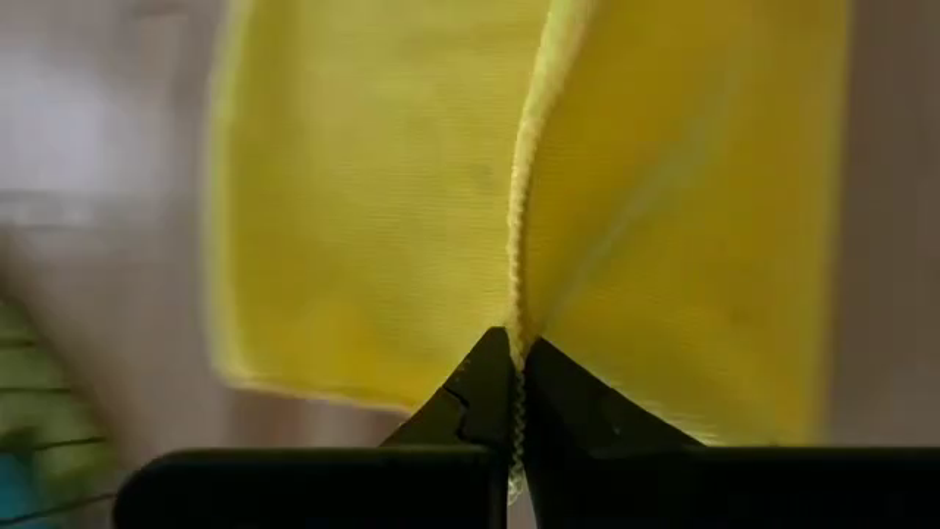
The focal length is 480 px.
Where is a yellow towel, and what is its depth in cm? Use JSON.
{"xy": [648, 108], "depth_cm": 15.5}
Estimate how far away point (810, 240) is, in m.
0.158
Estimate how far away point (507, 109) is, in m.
0.175
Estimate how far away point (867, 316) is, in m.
0.157
